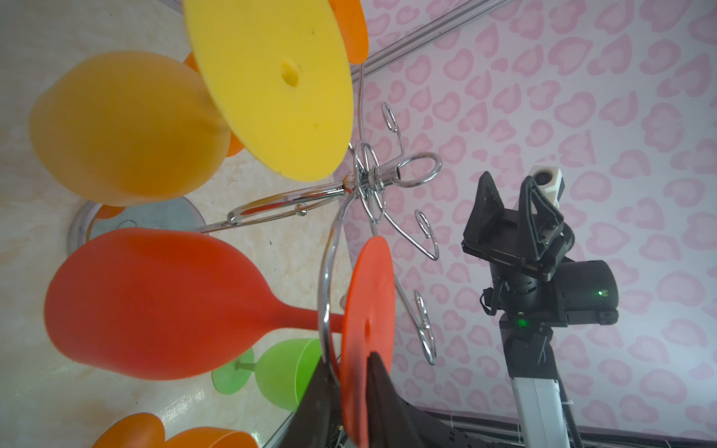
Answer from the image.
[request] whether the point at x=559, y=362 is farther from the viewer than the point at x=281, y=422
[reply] Yep
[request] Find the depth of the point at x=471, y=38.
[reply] Roughly 0.642 m
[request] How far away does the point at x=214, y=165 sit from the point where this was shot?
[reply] Roughly 0.149 m
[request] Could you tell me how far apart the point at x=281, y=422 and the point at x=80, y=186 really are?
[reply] Roughly 0.486 m
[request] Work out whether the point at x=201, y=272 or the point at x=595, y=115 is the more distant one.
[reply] The point at x=595, y=115
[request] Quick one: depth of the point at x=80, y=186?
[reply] Roughly 0.137 m
